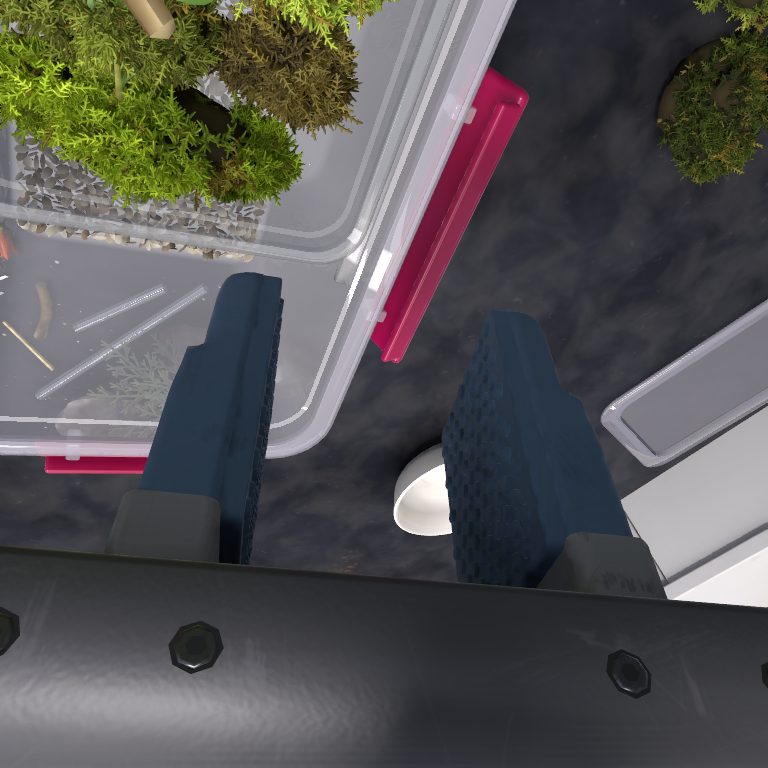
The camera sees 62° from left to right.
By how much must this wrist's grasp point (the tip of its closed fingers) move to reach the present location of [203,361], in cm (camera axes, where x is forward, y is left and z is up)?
(-3.6, 2.4, 0.0)

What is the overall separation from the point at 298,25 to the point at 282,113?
0.031m

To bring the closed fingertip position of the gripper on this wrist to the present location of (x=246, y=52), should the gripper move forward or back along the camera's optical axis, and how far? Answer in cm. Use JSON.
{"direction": "forward", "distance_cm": 9.2}

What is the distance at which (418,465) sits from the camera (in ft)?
1.902

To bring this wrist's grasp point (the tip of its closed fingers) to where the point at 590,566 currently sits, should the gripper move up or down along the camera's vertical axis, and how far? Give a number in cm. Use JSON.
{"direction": "down", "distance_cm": 2.7}

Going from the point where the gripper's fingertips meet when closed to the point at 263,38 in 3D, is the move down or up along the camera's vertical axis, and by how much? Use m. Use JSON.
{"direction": "up", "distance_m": 0.117}

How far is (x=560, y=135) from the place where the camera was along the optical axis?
0.408 m

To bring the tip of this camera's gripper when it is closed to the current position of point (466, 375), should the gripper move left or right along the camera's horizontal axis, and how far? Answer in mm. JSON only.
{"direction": "right", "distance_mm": 19}

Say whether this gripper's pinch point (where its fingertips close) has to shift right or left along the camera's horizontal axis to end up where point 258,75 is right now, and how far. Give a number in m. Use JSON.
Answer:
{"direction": "left", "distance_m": 0.042}

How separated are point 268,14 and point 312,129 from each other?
0.039m

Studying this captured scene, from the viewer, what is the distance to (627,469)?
29.85 inches

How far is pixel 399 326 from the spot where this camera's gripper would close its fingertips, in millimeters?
138

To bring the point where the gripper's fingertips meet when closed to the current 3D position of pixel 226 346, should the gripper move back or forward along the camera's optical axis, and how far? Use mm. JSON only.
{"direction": "back", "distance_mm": 33}

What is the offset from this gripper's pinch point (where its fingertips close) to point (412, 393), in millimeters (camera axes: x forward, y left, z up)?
(422, -27, -12)

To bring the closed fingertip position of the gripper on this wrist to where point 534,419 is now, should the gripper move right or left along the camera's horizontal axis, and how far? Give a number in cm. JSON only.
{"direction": "right", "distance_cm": 2.6}

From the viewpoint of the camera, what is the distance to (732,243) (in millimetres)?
524

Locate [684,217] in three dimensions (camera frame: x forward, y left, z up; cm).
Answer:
(48.9, -23.1, 12.8)

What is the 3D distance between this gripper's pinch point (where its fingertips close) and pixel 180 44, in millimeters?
145

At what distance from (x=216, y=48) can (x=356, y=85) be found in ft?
0.173

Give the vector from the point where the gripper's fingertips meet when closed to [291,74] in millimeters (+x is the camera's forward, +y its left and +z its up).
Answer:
(91, 30, 104)
